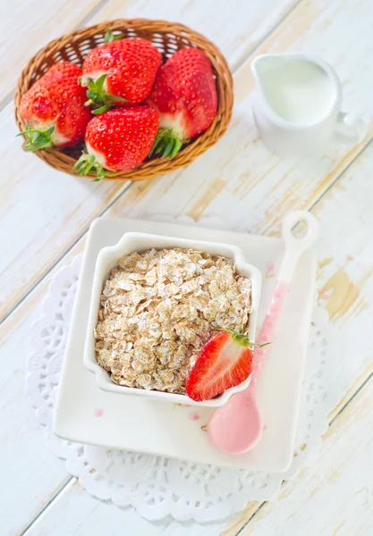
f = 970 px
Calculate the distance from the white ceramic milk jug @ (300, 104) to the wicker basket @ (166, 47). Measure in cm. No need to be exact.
About 9 centimetres

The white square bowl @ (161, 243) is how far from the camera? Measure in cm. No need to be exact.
About 53 centimetres

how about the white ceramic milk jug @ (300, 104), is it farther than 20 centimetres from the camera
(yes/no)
Yes

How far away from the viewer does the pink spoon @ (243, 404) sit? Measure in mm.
About 553 millimetres

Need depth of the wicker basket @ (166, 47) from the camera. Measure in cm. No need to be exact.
About 58 centimetres

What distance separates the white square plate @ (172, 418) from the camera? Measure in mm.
About 553 millimetres

